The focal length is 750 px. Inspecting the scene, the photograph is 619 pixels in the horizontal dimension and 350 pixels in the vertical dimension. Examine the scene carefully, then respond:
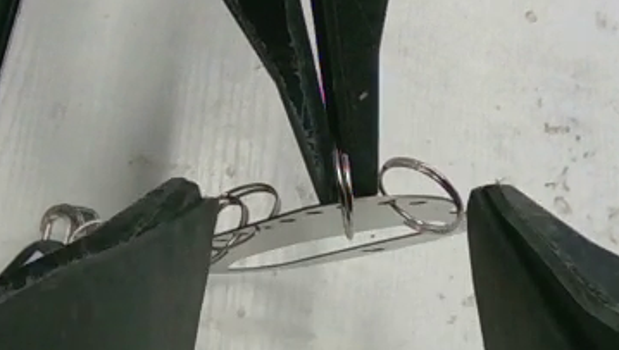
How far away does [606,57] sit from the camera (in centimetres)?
39.3

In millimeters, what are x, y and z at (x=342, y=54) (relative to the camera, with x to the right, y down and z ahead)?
(7, -24, 146)

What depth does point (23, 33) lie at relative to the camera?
0.983 feet

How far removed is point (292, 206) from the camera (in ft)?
1.045

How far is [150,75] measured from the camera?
1.023 feet

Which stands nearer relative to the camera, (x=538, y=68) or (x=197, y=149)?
(x=197, y=149)

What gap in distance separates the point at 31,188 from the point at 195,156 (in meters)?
0.063

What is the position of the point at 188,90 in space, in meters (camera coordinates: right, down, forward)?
(-0.050, -0.036, 0.316)

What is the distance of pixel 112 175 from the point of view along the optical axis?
0.298 meters

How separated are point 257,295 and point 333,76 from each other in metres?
0.171

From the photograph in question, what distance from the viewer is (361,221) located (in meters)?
0.176

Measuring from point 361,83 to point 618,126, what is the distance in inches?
10.98

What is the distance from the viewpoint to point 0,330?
0.083 metres

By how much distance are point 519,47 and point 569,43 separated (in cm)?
3.3

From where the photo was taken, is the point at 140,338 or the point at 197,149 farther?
the point at 197,149

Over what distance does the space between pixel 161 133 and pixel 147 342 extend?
180 millimetres

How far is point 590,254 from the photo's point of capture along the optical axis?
0.102 meters

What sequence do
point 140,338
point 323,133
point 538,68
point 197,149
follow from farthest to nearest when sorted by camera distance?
point 538,68 → point 197,149 → point 323,133 → point 140,338

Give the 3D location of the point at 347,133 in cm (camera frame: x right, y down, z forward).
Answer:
(0.8, -0.9, 15.8)

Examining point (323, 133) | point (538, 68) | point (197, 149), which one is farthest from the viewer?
point (538, 68)

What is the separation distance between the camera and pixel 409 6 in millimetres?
360

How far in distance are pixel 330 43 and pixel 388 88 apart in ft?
0.668
